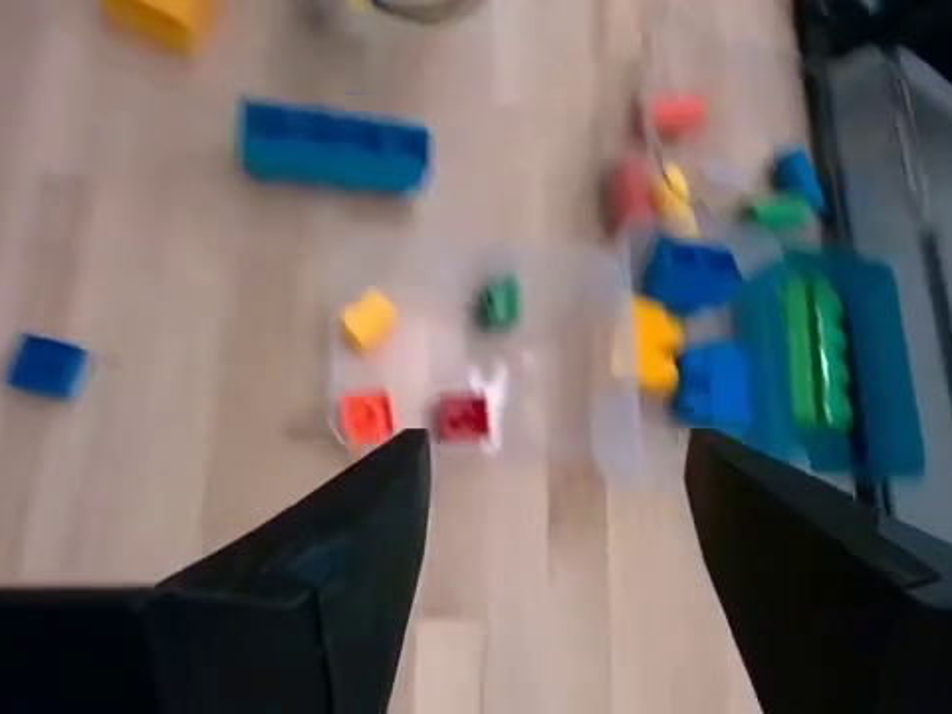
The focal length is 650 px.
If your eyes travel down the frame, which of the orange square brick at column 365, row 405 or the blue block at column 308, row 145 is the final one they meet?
the orange square brick

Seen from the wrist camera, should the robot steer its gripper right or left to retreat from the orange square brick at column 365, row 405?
right

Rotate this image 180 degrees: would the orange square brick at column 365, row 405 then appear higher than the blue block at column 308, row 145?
yes

